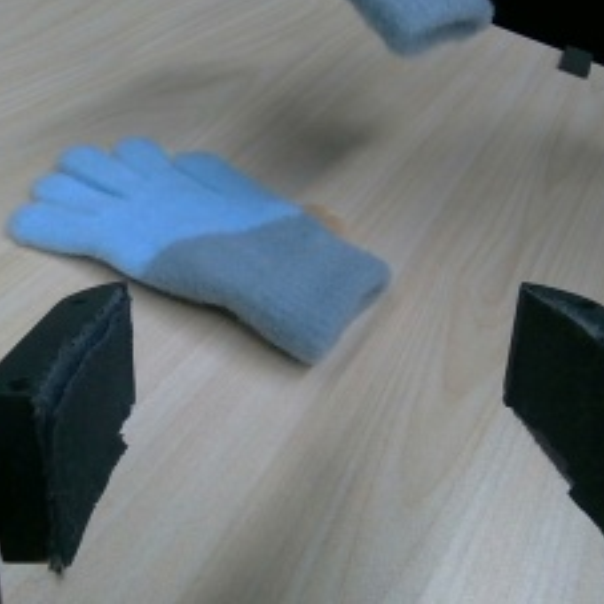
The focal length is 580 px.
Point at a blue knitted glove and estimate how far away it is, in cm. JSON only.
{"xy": [174, 219], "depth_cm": 21.2}
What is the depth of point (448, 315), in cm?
21.6
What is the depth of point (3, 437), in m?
0.067
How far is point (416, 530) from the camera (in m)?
0.156
